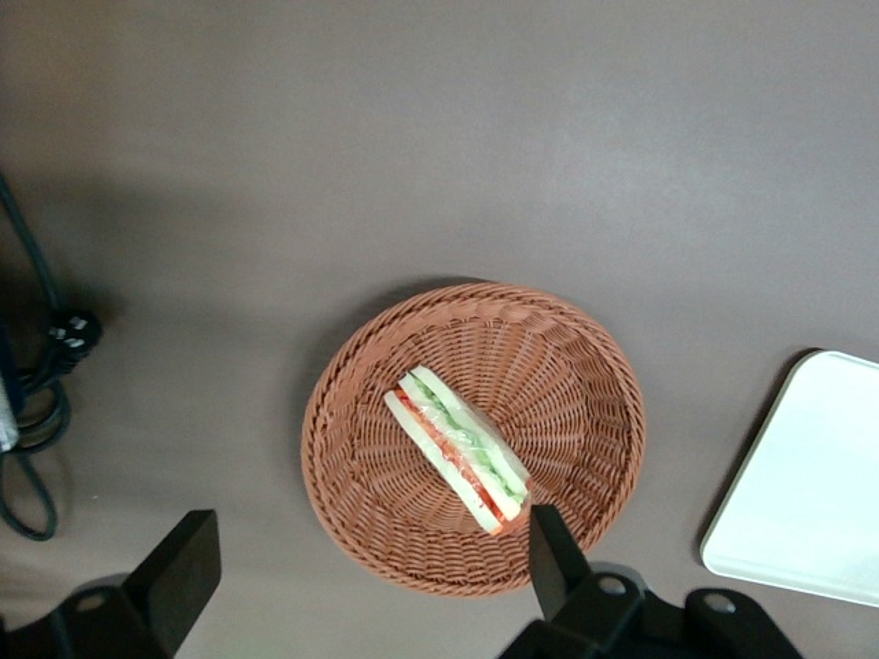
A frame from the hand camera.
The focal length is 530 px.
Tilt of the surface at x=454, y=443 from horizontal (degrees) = 52
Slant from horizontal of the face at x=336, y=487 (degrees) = 63
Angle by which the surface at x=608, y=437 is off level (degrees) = 63
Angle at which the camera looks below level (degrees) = 73
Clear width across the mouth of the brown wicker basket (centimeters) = 27.4
